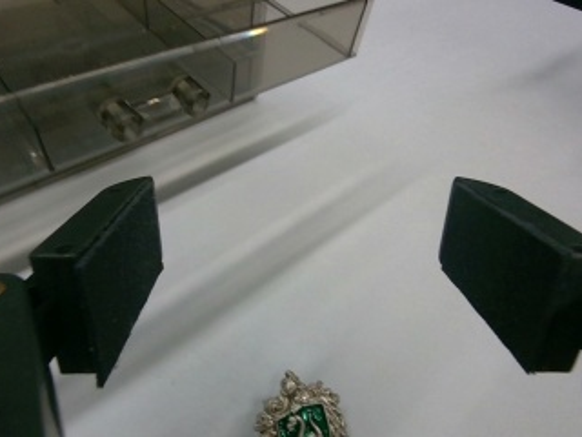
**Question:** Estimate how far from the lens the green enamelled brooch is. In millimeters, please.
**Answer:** 143 mm

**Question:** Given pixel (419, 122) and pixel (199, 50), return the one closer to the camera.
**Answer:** pixel (199, 50)

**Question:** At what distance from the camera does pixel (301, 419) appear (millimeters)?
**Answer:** 142 mm

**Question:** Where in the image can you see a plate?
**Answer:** can't see any plate

